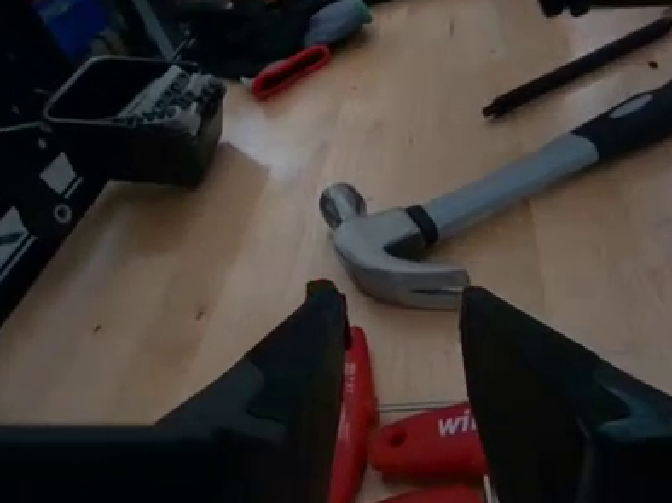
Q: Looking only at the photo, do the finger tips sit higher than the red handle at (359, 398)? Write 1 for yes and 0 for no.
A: 1
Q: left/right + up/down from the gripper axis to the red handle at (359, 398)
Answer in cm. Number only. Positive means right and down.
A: [-0.7, 8.9]
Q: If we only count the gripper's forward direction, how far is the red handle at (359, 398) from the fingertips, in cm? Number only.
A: 8.8
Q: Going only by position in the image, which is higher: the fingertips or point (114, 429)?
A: the fingertips
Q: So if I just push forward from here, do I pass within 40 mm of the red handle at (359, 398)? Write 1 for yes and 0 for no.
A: 0
